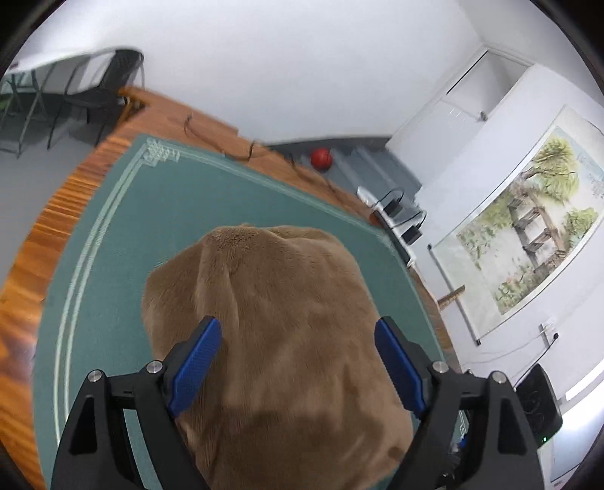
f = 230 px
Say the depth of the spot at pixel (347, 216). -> Somewhere near 2 feet.
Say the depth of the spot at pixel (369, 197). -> Somewhere near 5 feet.
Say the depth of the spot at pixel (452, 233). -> Somewhere near 4 feet.
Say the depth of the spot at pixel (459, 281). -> Somewhere near 4 feet.
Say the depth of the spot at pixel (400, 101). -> Somewhere near 5 feet.
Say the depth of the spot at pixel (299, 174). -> Somewhere near 2 feet.
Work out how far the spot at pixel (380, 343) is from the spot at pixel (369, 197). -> I get 6 feet.
